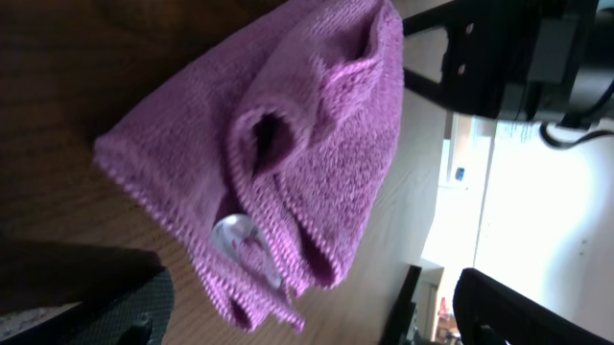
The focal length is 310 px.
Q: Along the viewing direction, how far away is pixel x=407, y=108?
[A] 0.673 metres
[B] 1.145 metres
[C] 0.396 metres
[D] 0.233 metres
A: C
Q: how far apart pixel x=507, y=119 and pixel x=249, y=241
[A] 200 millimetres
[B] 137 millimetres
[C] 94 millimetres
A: B
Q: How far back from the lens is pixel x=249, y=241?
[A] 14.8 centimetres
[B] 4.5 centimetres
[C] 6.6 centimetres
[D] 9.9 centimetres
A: D
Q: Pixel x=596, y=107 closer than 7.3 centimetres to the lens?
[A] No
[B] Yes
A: A
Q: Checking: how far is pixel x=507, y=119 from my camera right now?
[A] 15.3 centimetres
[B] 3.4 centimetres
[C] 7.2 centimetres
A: A
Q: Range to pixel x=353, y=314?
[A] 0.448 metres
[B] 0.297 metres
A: B
